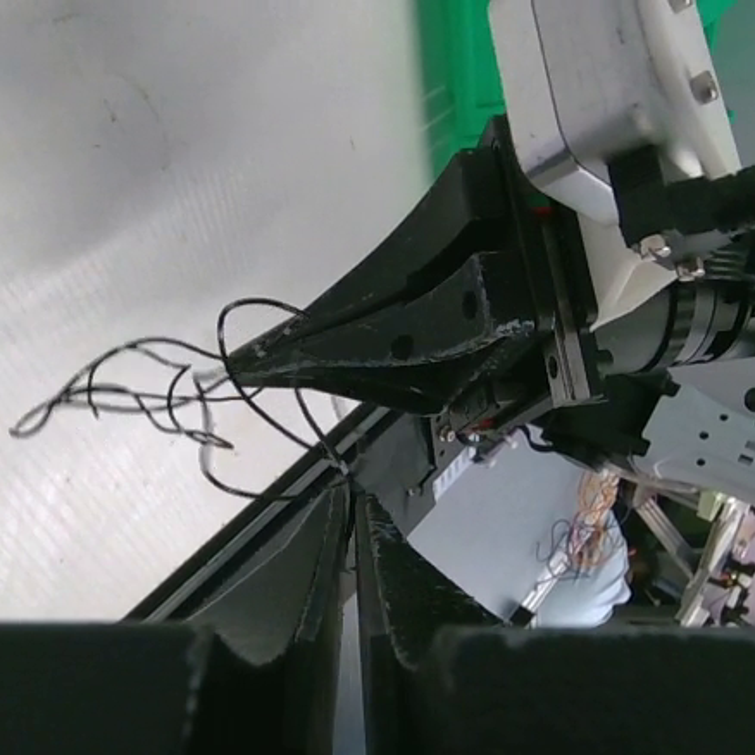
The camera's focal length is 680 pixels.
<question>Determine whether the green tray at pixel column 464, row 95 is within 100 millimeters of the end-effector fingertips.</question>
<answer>No</answer>
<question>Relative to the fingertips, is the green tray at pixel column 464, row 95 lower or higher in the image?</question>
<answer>Higher</answer>
